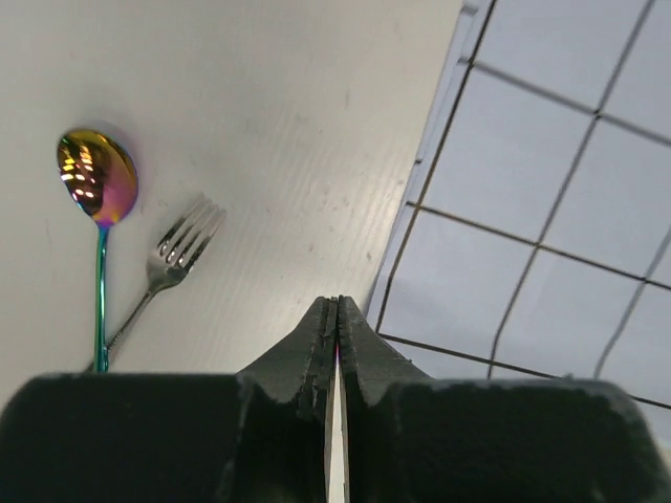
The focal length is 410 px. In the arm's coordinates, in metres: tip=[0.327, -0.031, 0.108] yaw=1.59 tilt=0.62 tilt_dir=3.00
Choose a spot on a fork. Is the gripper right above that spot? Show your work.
Fork: at (171, 261)
Where the gripper would land: (319, 241)
Gap right in the image ≈ -0.085 m
Gap up in the image ≈ -0.008 m
Image right, in the arm's axes = (cos(yaw), sin(yaw)) = (cos(1.59), sin(1.59)) = (-0.019, 1.000)
Image up, in the arm's axes = (-sin(yaw), cos(yaw)) = (-1.000, -0.019)
Move = gap right * image right + gap up * image up = -0.085 * (-0.019, 1.000) + (-0.008) * (-1.000, -0.019) = (0.010, -0.085) m
New position = tip + move = (0.327, -0.031) + (0.010, -0.085) = (0.337, -0.116) m
Length of the move = sqrt(0.010^2 + (-0.085)^2) = 0.086 m
Lined up (within 0.02 m)? 0.086 >= 0.02, so no
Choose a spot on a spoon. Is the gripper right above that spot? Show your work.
Spoon: at (99, 175)
Where the gripper would land: (319, 241)
Gap right in the image ≈ -0.112 m
Gap up in the image ≈ 0.042 m
Image right, in the arm's axes = (cos(yaw), sin(yaw)) = (cos(1.59), sin(1.59)) = (-0.019, 1.000)
Image up, in the arm's axes = (-sin(yaw), cos(yaw)) = (-1.000, -0.019)
Move = gap right * image right + gap up * image up = -0.112 * (-0.019, 1.000) + 0.042 * (-1.000, -0.019) = (-0.040, -0.113) m
New position = tip + move = (0.327, -0.031) + (-0.040, -0.113) = (0.287, -0.144) m
Length of the move = sqrt((-0.040)^2 + (-0.113)^2) = 0.120 m
Lined up (within 0.02 m)? 0.120 >= 0.02, so no
